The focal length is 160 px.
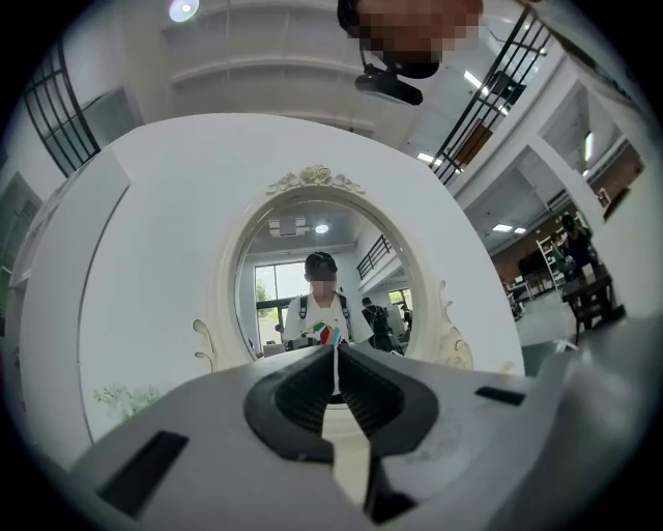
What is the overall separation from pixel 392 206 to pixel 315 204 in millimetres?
273

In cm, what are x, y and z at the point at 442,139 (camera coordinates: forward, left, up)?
(344.7, -341.8, 397.3)

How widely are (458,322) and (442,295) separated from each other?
0.104 metres

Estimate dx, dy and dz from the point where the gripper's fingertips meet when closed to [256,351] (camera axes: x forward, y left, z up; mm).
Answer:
(166, 165, -119)

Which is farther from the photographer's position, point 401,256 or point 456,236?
point 456,236

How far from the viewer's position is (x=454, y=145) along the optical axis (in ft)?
6.932

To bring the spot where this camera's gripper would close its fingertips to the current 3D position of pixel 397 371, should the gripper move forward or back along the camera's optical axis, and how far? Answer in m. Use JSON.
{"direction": "back", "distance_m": 0.047}

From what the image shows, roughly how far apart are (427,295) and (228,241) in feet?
1.650

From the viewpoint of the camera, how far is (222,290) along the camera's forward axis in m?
0.270

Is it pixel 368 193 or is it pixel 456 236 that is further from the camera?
pixel 456 236

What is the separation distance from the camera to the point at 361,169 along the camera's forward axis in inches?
24.33

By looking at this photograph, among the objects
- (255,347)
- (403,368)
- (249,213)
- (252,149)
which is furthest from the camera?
(252,149)

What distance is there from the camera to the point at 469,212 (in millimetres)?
2187

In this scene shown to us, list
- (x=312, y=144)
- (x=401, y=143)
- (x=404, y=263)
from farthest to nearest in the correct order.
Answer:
(x=401, y=143) → (x=312, y=144) → (x=404, y=263)

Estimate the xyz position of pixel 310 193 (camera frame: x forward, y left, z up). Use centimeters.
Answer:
(46.3, 7.3, 23.1)

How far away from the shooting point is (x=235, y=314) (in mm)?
276

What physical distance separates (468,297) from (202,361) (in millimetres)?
740

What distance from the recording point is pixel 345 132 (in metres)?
0.884

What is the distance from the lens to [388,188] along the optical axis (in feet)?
1.946

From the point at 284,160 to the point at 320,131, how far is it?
50.7 cm

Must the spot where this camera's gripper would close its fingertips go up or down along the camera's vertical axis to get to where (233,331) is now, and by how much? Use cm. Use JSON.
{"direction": "down", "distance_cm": 6.7}

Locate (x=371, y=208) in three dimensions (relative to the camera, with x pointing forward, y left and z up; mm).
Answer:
(471, -121, 183)

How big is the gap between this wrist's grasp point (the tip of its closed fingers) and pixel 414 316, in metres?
0.347

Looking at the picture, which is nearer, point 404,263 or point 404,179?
point 404,263

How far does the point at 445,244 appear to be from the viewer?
1.700 ft

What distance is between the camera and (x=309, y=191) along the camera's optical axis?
456mm

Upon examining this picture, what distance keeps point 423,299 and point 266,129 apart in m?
1.111
